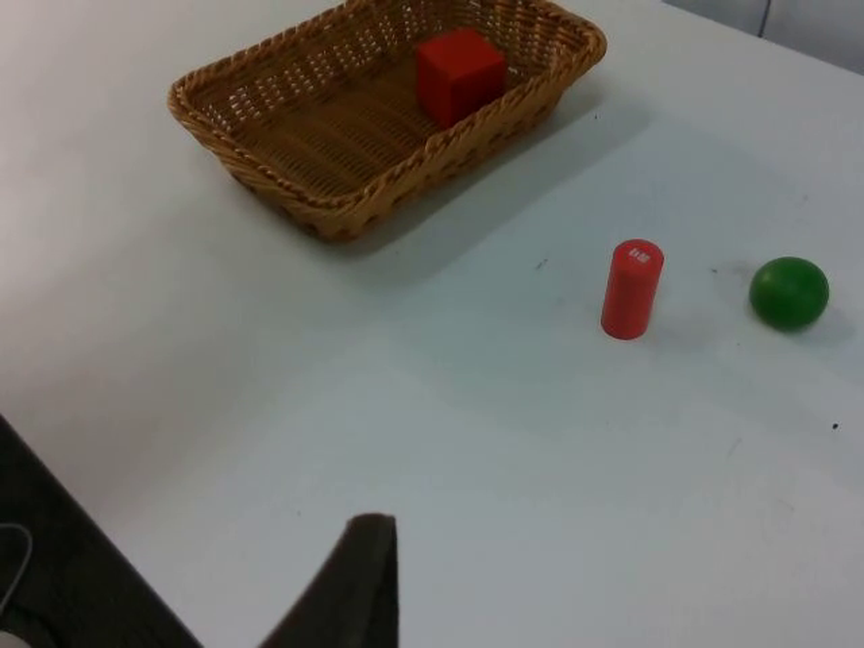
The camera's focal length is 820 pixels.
- Tell me: the red cube at (461, 68) or the green ball at (790, 286), which is nearer the camera?
- The green ball.
- which of the red cylinder at (637, 259) and the basket at (311, 115) does the camera see from farther away
- The basket.
- the red cylinder at (637, 259) how wide
I need it in millimeters.
- Approximately 27 mm.
- Can u tell how long the red cylinder at (637, 259) is
I need it in millimeters.
- Approximately 63 mm.
